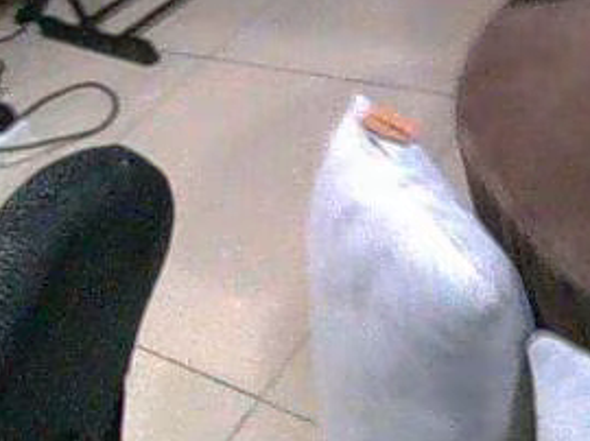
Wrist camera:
Q1. Quick one: depth of the surface at (25, 278) in inches?
A1. Around 2.9 in.

Q2. Find the distance between the surface at (547, 339) and the camera. Report lengths in inches.
A2. Around 21.2 in.

Q3. What's the camera's distance to the surface at (90, 127) in inches?
A3. Around 60.4 in.

Q4. Depth reading at the surface at (420, 245) in inches?
A4. Around 22.6 in.

Q5. Camera-to-surface at (569, 212) range in inches?
A5. Around 22.1 in.

Q6. does the surface at (350, 269) exceed 46 in in distance from the camera
Reply YES or NO.
A6. NO.

